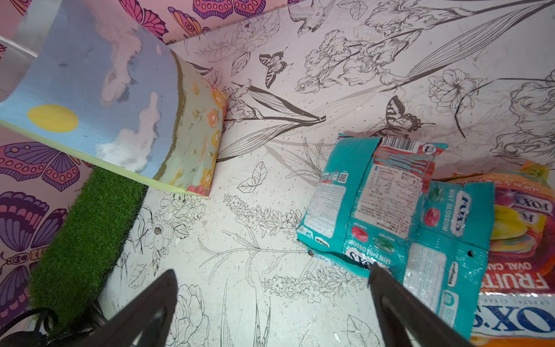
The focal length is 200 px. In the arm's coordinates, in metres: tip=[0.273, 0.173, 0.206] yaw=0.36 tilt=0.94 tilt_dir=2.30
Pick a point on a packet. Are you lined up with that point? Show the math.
Packet: pixel (359, 224)
Spot straight below the gripper: (332, 263)
Error right in the image ~ 0.039 m
Error up in the image ~ 0.036 m
Image right, in the arm's axes = (cos(yaw), sin(yaw)) = (cos(0.36), sin(0.36)) = (0.936, 0.352)
Image up, in the arm's axes = (-sin(yaw), cos(yaw)) = (-0.352, 0.936)
Move = error right * image right + error up * image up = 0.039 * (0.936, 0.352) + 0.036 * (-0.352, 0.936) = (0.024, 0.047) m
New position = tip + move = (0.273, 0.173) + (0.024, 0.047) = (0.297, 0.220) m
Length of the move = sqrt(0.024**2 + 0.047**2) = 0.053 m
Lined up (within 0.02 m)? 0.053 >= 0.02, so no
